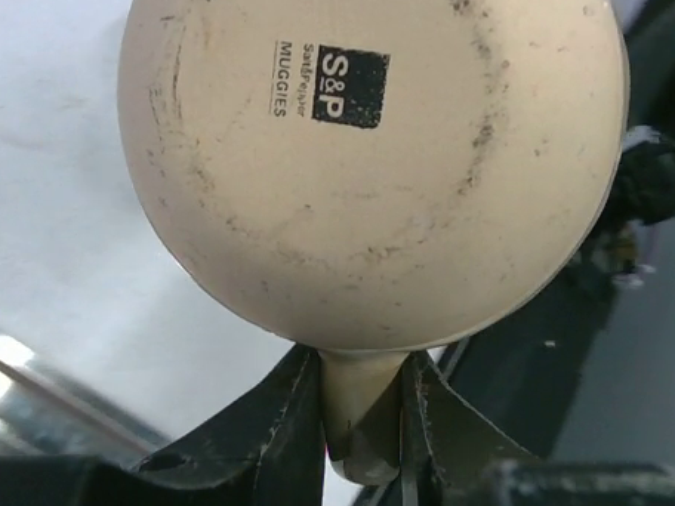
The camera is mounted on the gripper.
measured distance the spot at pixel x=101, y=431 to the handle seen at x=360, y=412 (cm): 33.4
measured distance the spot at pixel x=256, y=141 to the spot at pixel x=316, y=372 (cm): 4.7
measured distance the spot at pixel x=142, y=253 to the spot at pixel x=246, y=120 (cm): 35.1
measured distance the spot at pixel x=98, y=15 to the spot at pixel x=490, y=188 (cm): 45.3
